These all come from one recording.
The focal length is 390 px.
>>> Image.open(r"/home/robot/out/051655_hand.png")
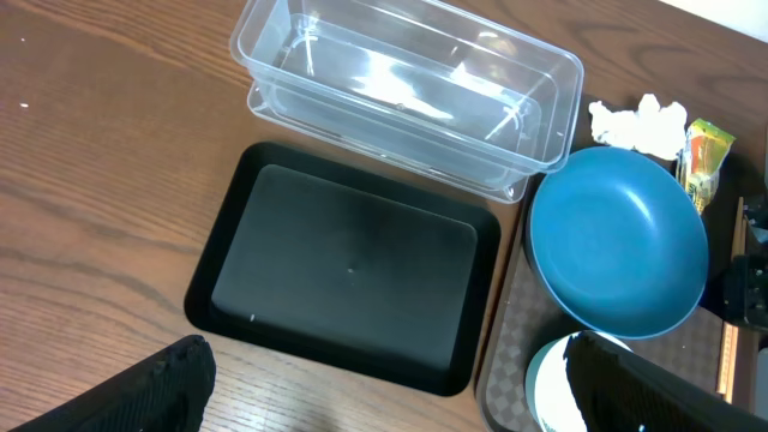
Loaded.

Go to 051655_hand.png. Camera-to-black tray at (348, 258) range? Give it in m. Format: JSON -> {"result_m": 0.402}
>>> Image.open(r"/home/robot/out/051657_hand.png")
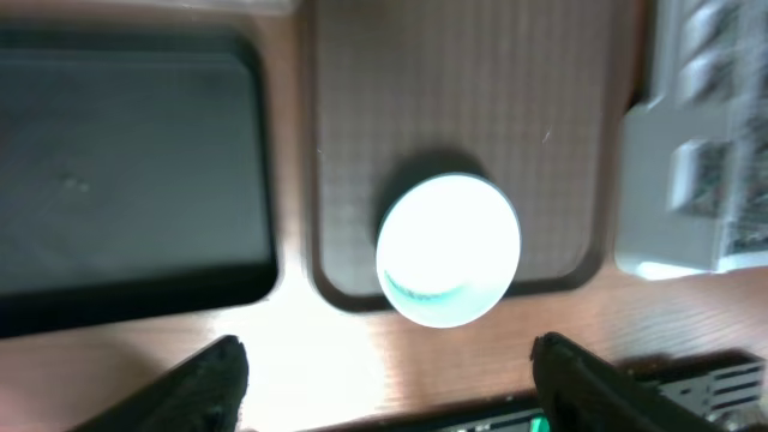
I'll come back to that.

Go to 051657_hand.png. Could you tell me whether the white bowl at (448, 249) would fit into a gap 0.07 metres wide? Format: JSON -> {"result": false}
